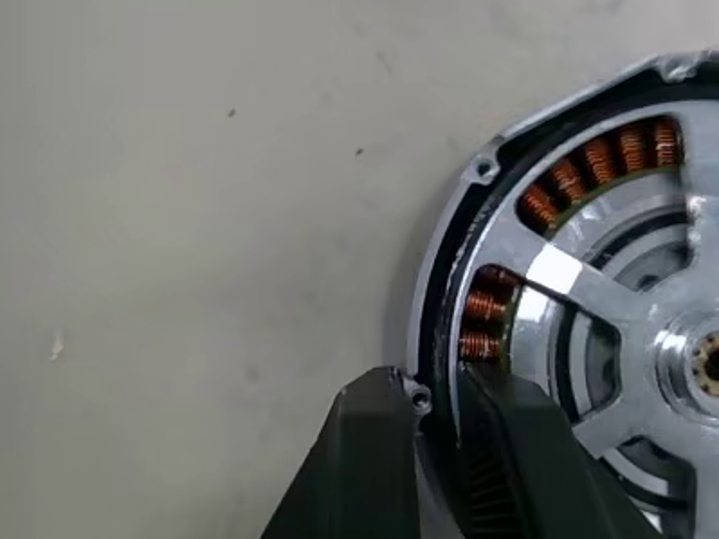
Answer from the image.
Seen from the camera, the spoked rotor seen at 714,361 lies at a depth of 9.9 centimeters.
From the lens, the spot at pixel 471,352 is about 10.2 centimeters away.
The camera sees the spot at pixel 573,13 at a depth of 13.5 centimeters.
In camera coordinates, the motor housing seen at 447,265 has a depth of 10.5 centimeters.
